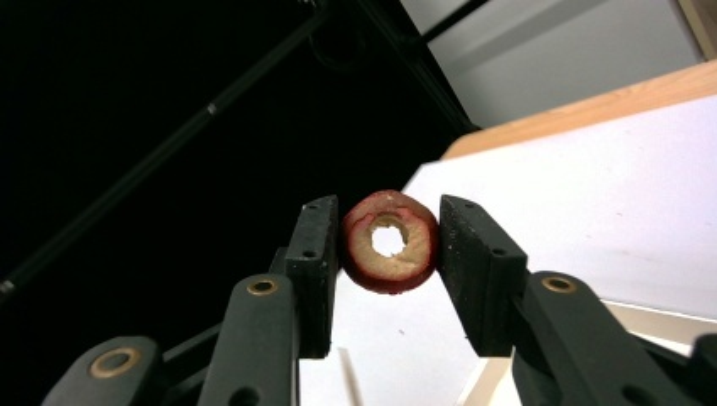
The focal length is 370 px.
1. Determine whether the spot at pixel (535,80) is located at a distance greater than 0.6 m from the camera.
Yes
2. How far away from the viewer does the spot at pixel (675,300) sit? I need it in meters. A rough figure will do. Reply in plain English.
It's about 0.21 m away.
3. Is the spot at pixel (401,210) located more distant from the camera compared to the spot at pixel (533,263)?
No
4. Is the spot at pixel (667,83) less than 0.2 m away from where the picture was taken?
No
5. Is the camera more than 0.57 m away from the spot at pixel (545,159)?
No
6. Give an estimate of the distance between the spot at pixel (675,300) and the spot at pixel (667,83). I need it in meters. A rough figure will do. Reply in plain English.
Close to 0.28 m.
